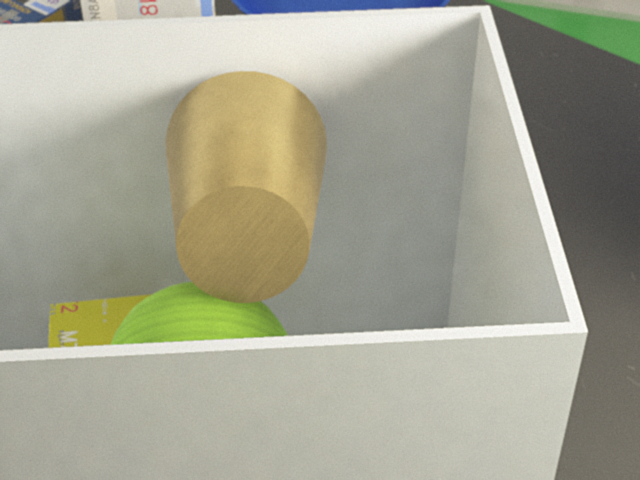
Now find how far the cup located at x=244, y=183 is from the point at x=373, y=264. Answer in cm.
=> Around 19.0 cm.
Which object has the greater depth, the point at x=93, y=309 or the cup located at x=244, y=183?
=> The point at x=93, y=309.
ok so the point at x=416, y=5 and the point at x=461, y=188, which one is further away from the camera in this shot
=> The point at x=416, y=5.
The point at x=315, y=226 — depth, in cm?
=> Around 62.8 cm.
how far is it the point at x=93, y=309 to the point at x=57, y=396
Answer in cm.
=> Around 19.7 cm.
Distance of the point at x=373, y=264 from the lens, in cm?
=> Around 65.0 cm.
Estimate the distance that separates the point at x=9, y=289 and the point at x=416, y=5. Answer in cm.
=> Around 42.7 cm.
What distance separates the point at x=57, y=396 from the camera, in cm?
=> Around 40.7 cm.
